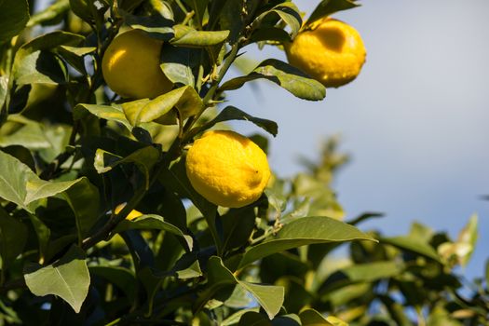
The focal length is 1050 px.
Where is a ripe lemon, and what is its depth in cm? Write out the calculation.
Position in the image: (227, 169)
Edge pixels: (189, 149), (264, 187)
Size in pixels = √((264 - 189)² + (187 - 149)²) = 84 px
Actual size ≈ 7.1 cm
Depth = focal length · actual size / size in pixels = 1050 · 7.1 / 84 = 88.8 cm
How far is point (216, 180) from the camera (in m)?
0.888
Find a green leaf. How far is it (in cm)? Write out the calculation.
Position in the image: (305, 237)
Edge pixels: (245, 252), (354, 226)
Size in pixels = √((354 - 245)² + (252 - 226)²) = 112 px
Actual size ≈ 9.9 cm
Depth = focal length · actual size / size in pixels = 1050 · 9.9 / 112 = 92.8 cm
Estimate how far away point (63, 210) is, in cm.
106.3
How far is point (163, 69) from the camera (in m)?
0.913
